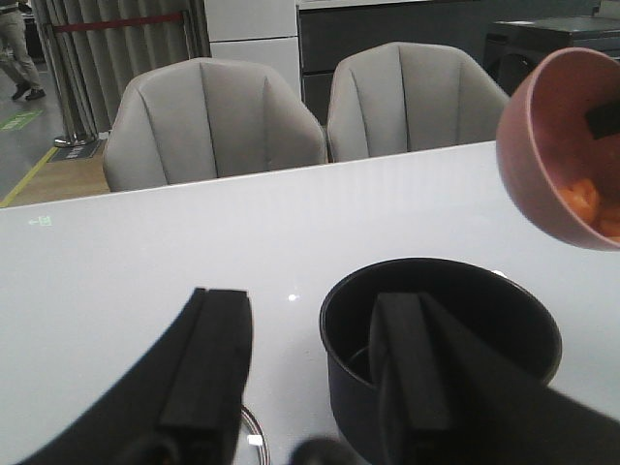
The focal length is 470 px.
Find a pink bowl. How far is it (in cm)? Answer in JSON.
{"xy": [547, 147], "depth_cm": 34.1}
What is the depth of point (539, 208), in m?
0.282
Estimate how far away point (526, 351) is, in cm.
35.7
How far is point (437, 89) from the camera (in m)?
1.214
